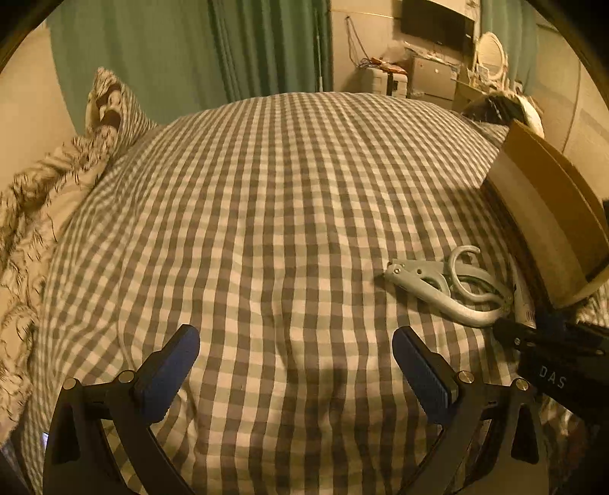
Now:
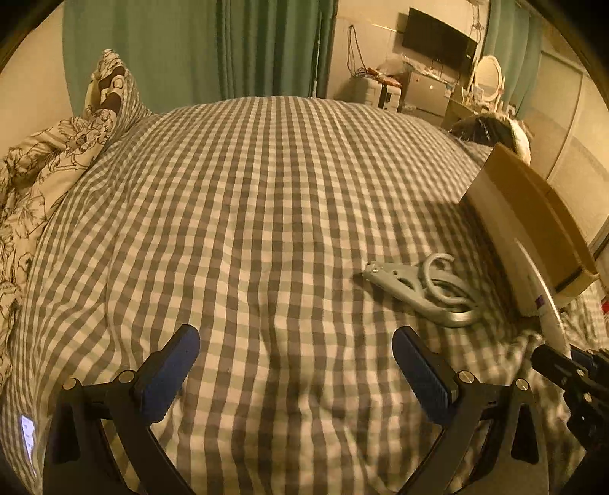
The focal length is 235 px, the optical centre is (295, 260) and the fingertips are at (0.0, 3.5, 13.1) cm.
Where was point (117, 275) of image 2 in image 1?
[125, 293]
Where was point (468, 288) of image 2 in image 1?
[496, 282]
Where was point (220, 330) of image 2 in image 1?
[232, 346]
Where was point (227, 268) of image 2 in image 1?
[237, 278]
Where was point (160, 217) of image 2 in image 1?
[166, 229]
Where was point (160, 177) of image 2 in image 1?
[165, 188]
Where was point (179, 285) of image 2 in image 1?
[187, 299]
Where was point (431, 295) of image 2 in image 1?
[458, 293]
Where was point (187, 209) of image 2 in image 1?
[194, 218]
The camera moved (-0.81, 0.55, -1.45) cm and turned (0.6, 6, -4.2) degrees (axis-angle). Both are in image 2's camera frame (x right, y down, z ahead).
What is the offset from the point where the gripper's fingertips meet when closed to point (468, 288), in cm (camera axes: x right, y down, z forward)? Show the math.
In image 1: (496, 282)
Lens distortion: too large to triangulate
Depth ≈ 18.0 cm
Right of the camera ≈ 16.8 cm
Down from the camera ≈ 2.7 cm
Offset = (right, down, depth) - fingertips = (16.8, 2.7, 18.0) - (0.0, 3.5, 13.1) = (16.8, -0.8, 4.9) cm
If I closed now, would that point be between the fingertips? no
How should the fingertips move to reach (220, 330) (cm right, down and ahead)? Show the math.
In image 1: (232, 346)
Lens distortion: small
With the camera's turn undone = (232, 346) rotated by (-0.6, -6, 4.2) degrees = (198, 346)
Shift in x = 198 - 220 = -22 px
Pixels from centre = 198 - 295 = -97 px
Depth = (focal length * move right - pixels from centre * move ahead) / shift = (235 * (-0.81) - (-97) * (-1.45)) / (-22) = (-190.35 - 140.65) / (-22) = -331 / (-22) = 15.0 cm
Right of the camera ≈ -5.1 cm
Down from the camera ≈ 4.8 cm
Offset = (right, down, depth) - fingertips = (-5.1, 4.8, 15.0) - (0.0, 3.5, 13.1) = (-5.1, 1.3, 1.9) cm
If I closed now, would that point be between the fingertips? no
